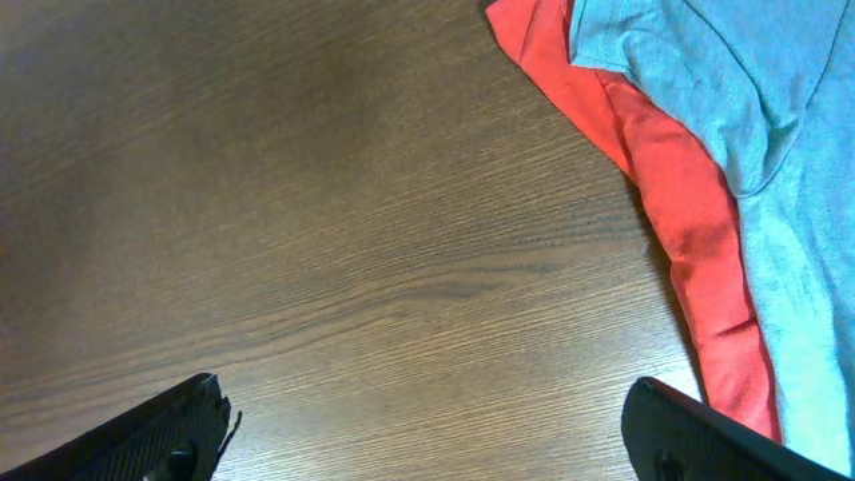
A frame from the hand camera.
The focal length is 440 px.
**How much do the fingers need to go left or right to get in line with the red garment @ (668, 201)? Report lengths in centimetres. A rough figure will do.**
Right 13 cm

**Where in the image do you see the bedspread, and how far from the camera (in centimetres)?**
This photo doesn't show any bedspread.

